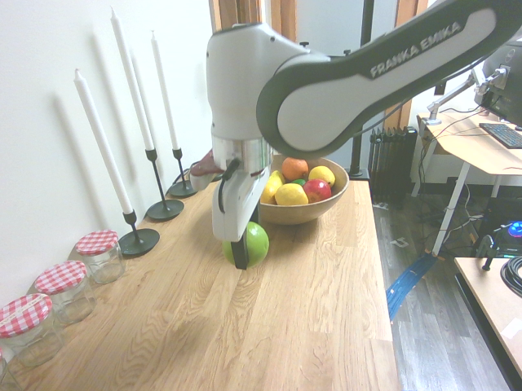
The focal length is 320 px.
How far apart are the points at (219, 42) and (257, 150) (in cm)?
13.5
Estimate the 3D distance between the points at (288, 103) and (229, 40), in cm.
12.5
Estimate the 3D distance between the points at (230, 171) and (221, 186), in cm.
2.9
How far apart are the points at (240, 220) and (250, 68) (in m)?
0.186
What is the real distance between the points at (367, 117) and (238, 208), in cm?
18.7
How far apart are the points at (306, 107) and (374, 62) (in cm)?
7.2
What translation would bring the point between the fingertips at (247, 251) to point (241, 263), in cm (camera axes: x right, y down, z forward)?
-0.8, 1.4, -3.4
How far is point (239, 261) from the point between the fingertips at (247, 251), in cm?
3.9
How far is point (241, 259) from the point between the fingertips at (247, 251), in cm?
4.2
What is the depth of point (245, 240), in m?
0.494
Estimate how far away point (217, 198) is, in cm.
40.6
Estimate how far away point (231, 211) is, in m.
0.407
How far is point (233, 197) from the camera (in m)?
0.402
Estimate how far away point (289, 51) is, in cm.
38.4
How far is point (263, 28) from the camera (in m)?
0.370
